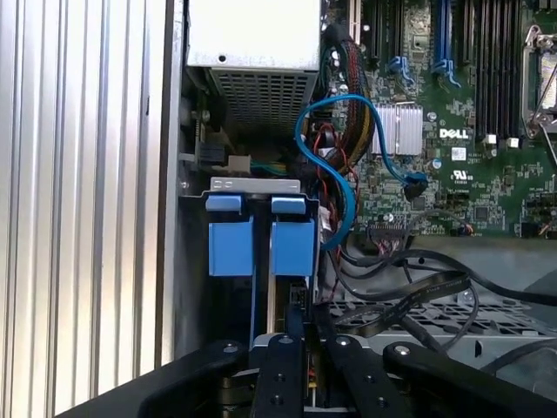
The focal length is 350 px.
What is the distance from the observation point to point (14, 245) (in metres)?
0.310

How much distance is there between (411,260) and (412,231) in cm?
3.0

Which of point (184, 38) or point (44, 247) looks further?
point (44, 247)

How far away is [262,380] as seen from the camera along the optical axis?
8.9 cm

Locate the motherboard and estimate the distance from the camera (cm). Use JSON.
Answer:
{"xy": [470, 122], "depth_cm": 30.6}

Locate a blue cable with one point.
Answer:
[349,202]

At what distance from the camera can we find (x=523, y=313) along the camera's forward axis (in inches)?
11.08

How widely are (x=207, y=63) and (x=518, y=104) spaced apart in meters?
0.290

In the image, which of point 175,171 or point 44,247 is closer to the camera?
point 175,171

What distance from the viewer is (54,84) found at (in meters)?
0.312

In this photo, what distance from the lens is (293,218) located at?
17.1 centimetres

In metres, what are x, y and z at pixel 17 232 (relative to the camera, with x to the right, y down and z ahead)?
(-0.236, 0.017, 0.309)

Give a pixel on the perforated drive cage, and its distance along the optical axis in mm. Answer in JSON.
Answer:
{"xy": [434, 319], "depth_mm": 265}

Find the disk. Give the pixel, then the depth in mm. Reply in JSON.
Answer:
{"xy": [291, 249], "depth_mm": 168}

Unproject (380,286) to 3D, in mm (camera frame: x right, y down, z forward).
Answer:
(95, 67, 318)

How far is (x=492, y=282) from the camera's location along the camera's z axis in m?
0.321

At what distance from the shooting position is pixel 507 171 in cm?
30.9

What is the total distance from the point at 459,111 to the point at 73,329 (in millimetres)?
401

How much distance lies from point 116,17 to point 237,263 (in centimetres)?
28.6

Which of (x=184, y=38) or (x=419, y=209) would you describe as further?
(x=419, y=209)

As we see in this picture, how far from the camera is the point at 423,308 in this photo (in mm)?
295
